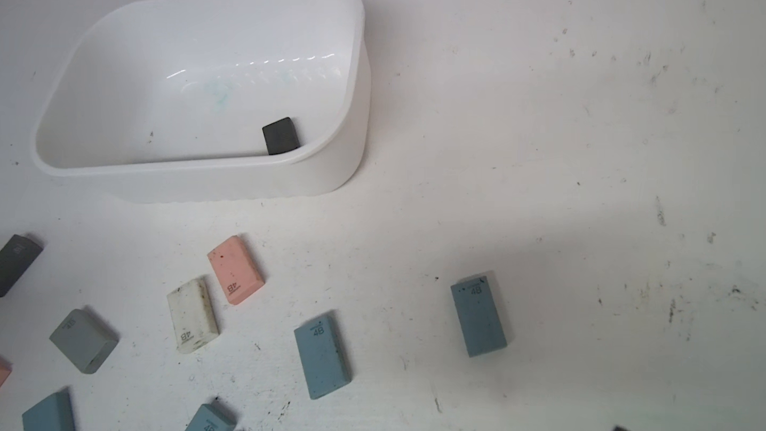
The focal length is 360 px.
Question: Quick one: is the pink eraser near (236, 271) under 1 centimetre wide?
A. No
B. Yes
Answer: A

Question: What distance separates the black eraser near (18, 253) from the pink eraser near (236, 271)?
A. 35.5 centimetres
B. 20.1 centimetres
Answer: B

Question: What's the distance to the pink eraser near (236, 271) from the camera position?
A. 26.3 centimetres
B. 77.4 centimetres
C. 45.1 centimetres
Answer: A

Question: Where along the depth axis is the black eraser near (18, 253), counting from the camera?
A. 15.6 centimetres
B. 29.6 centimetres
Answer: B

